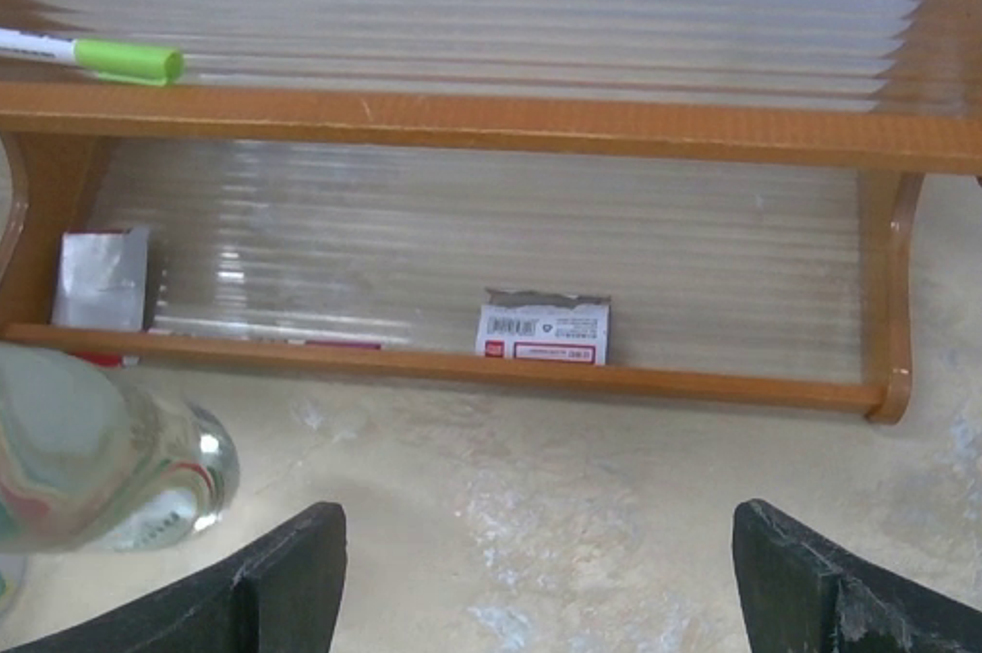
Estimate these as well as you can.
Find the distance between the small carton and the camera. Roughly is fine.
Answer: In camera coordinates, the small carton has a depth of 402 millimetres.
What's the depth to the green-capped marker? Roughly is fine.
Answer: The range from the camera to the green-capped marker is 299 millimetres.
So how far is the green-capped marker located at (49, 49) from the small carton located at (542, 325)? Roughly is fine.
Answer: distance from the green-capped marker to the small carton is roughly 242 millimetres
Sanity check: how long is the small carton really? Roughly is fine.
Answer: A ruler laid along the small carton would read about 70 millimetres.
